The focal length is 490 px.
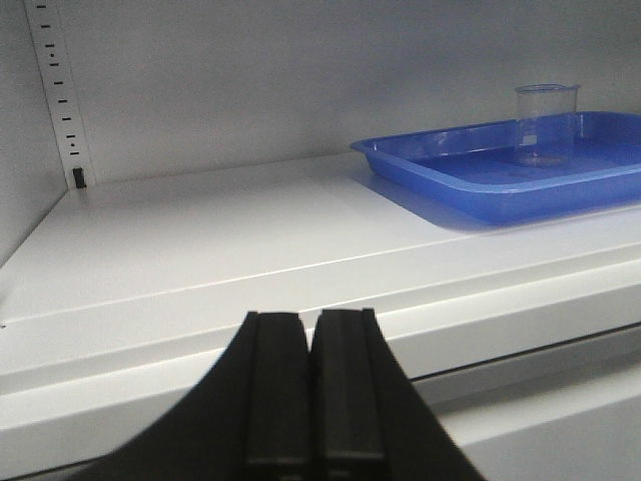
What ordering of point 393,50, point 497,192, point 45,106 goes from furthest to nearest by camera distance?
1. point 393,50
2. point 45,106
3. point 497,192

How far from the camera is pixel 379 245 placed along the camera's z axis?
324 millimetres

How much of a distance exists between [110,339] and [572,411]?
0.24m

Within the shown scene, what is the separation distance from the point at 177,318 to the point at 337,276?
0.298ft

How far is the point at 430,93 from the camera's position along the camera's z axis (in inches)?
26.46

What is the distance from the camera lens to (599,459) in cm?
28.1

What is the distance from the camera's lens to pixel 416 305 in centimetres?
25.3

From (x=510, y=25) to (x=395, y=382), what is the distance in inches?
27.86

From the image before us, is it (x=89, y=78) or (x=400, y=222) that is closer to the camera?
(x=400, y=222)

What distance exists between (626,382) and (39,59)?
600mm

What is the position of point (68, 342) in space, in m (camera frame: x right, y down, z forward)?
(-0.116, 0.060, 0.240)

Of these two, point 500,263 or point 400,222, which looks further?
point 400,222

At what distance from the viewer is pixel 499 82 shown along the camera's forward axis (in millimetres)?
695

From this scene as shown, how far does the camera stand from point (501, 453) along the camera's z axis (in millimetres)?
264

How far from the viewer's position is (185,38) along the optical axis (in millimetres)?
576

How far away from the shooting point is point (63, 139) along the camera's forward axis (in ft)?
1.86

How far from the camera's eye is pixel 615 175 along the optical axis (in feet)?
1.06

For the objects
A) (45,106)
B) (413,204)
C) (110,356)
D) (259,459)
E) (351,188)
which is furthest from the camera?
(45,106)

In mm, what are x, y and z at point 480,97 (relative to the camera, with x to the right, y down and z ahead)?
(239, -168, 693)

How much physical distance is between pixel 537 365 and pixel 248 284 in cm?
16.0

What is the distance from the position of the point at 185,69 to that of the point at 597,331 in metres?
0.50

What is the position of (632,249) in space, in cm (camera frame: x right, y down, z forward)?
(18.6, 1.8, 28.7)

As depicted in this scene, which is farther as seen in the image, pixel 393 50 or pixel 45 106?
pixel 393 50
